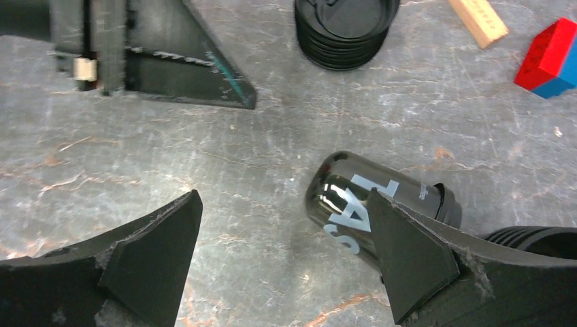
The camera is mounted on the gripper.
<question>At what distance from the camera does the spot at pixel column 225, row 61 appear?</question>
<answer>17.2 centimeters</answer>
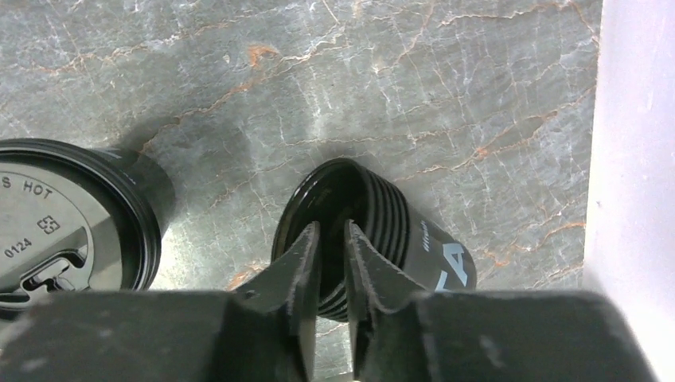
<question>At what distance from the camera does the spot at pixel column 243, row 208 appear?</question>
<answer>24.9 centimeters</answer>
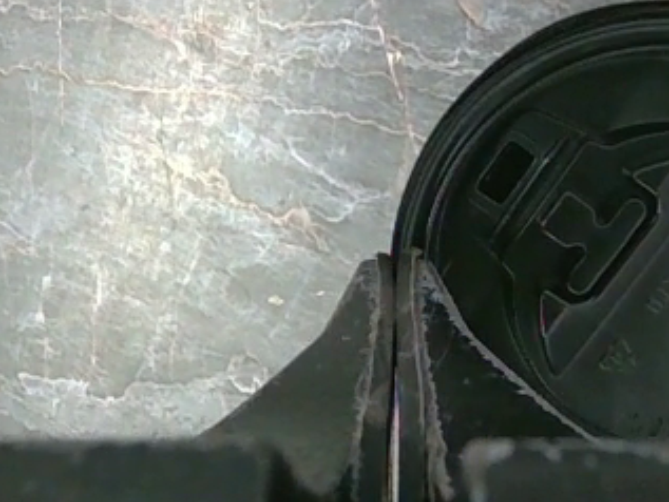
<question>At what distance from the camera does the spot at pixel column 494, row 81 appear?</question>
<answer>15.7 centimeters</answer>
